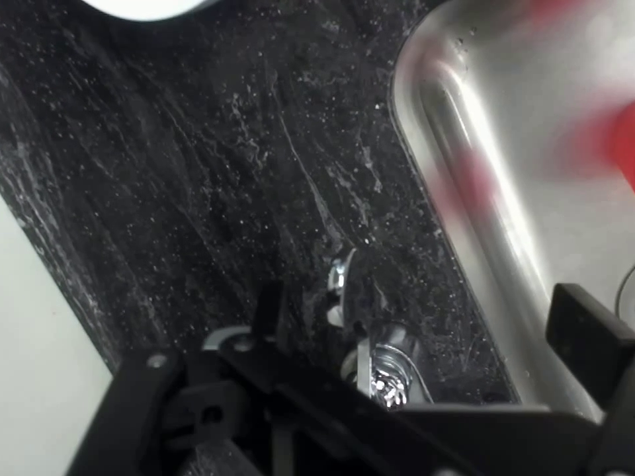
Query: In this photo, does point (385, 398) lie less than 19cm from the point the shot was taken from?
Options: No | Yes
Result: No
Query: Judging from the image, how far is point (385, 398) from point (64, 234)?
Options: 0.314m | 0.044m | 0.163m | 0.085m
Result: 0.163m
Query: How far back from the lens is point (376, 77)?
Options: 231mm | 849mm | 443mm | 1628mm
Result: 231mm
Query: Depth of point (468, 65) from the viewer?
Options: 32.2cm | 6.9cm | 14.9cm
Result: 32.2cm
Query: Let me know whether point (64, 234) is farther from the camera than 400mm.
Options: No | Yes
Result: No
